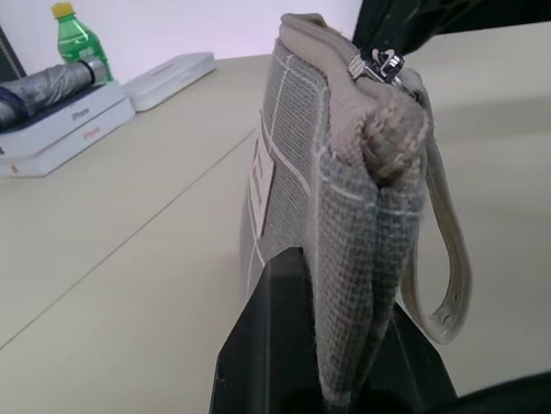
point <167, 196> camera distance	37.6 cm.
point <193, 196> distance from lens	36.2 cm.
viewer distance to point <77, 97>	57.2 cm.
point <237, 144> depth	43.5 cm.
